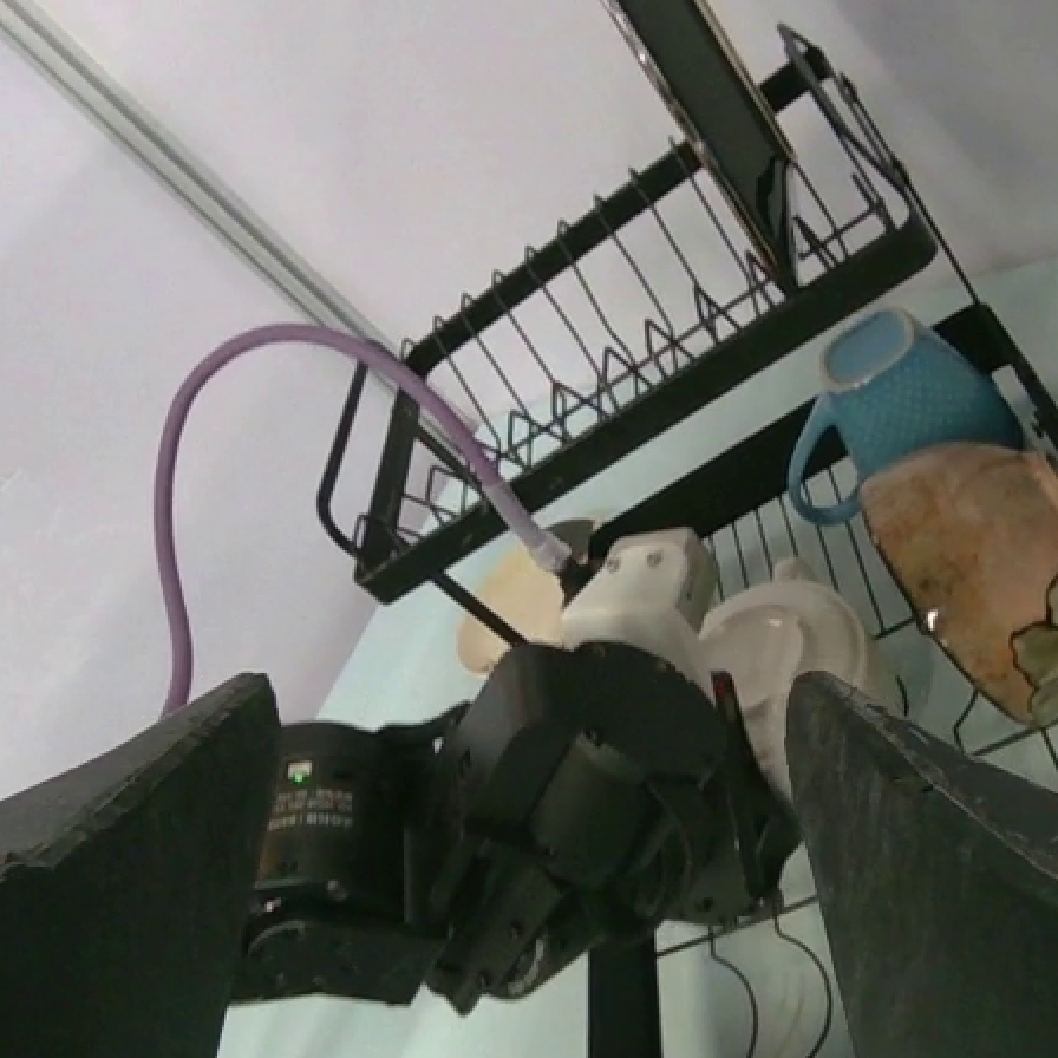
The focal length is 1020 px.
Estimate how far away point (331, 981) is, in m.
0.302
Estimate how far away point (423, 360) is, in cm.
57.9
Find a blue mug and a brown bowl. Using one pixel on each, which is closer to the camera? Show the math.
Blue mug: at (910, 400), depth: about 48.6 cm
Brown bowl: at (1014, 577), depth: about 38.3 cm
Comparison: 38.3 < 48.6
Closer to the camera: brown bowl
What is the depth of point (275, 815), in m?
0.305
